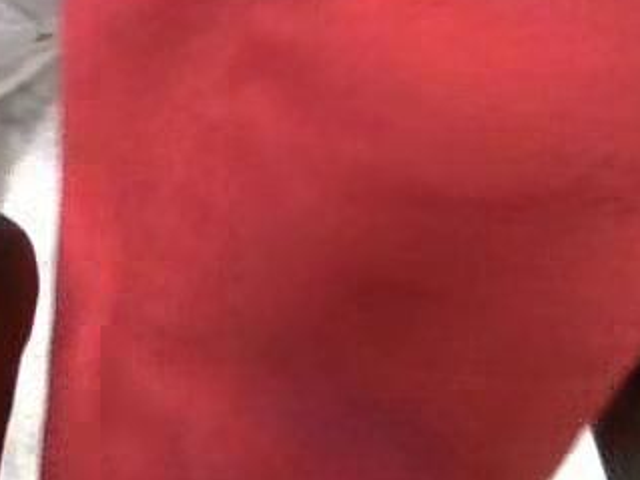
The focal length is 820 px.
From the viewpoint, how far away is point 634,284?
0.238 ft

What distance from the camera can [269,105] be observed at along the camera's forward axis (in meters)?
0.07

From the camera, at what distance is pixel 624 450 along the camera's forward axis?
0.08 meters

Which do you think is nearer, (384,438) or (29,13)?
(384,438)

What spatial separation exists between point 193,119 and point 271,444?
1.28 inches

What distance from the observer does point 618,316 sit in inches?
2.89

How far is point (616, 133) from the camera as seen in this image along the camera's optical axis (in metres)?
0.07

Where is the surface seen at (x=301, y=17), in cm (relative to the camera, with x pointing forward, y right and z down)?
(7.2, -0.2, -2.0)

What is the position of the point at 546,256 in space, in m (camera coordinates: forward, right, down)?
(0.070, 0.018, 0.001)

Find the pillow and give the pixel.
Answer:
(392,149)

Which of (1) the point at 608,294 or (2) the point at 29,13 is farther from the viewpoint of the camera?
(2) the point at 29,13

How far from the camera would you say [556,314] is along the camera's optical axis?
7.2cm

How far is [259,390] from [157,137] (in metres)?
0.03

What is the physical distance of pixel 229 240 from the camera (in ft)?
0.26

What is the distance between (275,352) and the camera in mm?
77

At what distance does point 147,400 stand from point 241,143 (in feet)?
0.09

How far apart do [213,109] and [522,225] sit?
3.1cm
